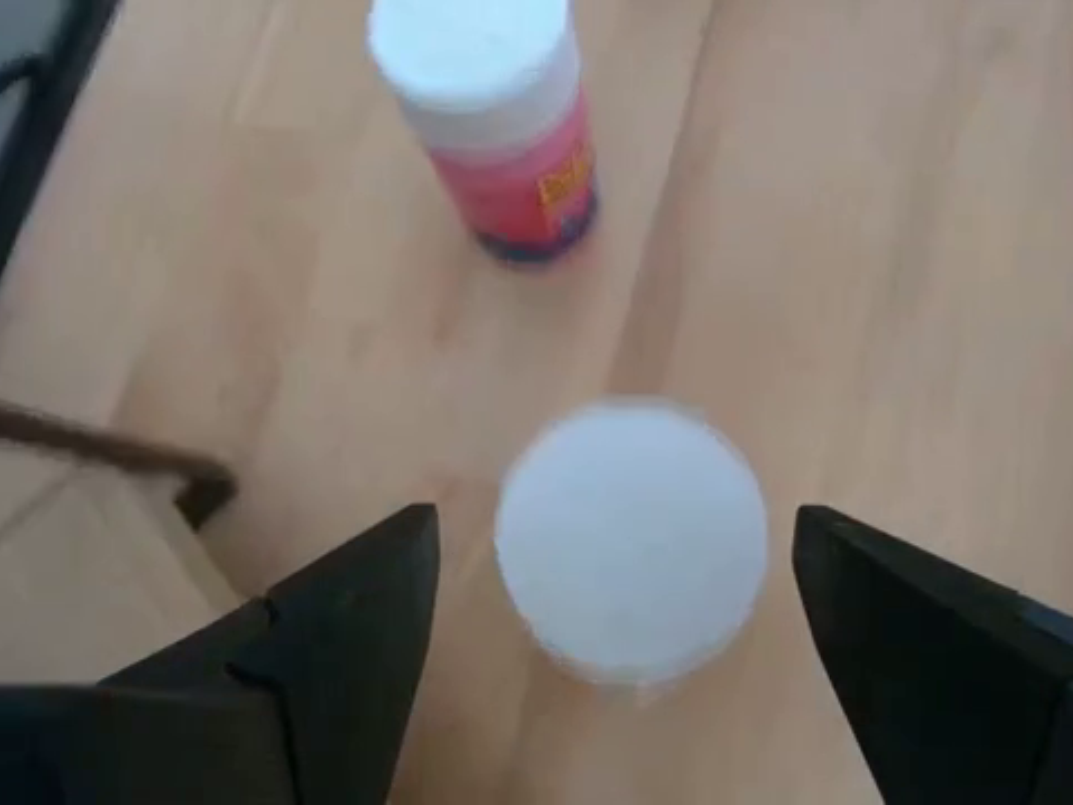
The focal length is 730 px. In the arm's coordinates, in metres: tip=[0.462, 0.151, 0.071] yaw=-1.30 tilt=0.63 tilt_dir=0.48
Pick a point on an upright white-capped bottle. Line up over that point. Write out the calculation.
Upright white-capped bottle: pixel (627, 537)
Going straight down, the gripper lands at: (629, 537)
Gap right in the picture ≈ -0.001 m
Gap up in the picture ≈ 0.000 m
Picture right, in the arm's axes = (cos(yaw), sin(yaw)) = (cos(-1.30), sin(-1.30)) = (0.267, -0.964)
Picture up, in the arm's axes = (-sin(yaw), cos(yaw)) = (0.964, 0.267)
Move = gap right · picture right + gap up · picture up = -0.001 · (0.267, -0.964) + 0.000 · (0.964, 0.267) = (0.000, 0.001) m
Goal = tip + move = (0.462, 0.151) + (0.000, 0.001) = (0.462, 0.152) m
Length of the move = √(0.000² + 0.001²) = 0.001 m
Lined up to begin with (within 0.02 m)? 0.001 < 0.02, so yes
